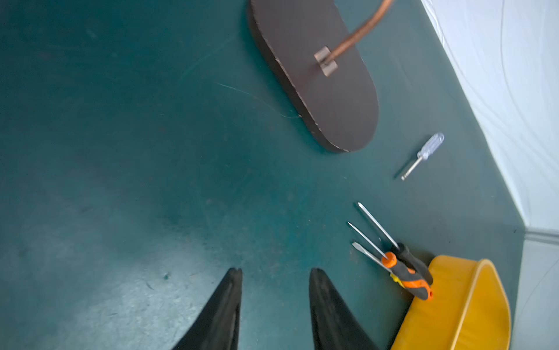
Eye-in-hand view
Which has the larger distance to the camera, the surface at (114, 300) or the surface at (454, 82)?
The surface at (454, 82)

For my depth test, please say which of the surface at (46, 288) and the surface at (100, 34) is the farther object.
The surface at (100, 34)

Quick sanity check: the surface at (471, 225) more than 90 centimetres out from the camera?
No

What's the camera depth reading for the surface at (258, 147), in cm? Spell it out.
Twenty centimetres

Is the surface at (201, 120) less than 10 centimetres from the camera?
No

